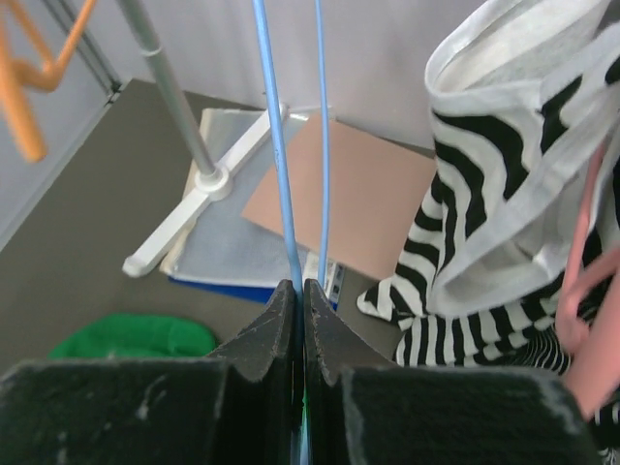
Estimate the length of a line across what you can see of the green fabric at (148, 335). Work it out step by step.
Real size ~ 18.2 cm
Edges: (71, 336), (212, 335)
Size in pixels = sqrt((212 - 71)**2 + (336 - 335)**2) = 141 px
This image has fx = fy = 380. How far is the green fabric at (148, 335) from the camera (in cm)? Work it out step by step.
Depth = focal length * real size / size in pixels = 380 * 18.2 / 141 = 49.0 cm
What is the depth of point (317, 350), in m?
0.082
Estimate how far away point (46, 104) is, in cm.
66.2
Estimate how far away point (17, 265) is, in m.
0.574
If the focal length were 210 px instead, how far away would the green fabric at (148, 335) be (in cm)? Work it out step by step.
Depth = focal length * real size / size in pixels = 210 * 18.2 / 141 = 27.1 cm
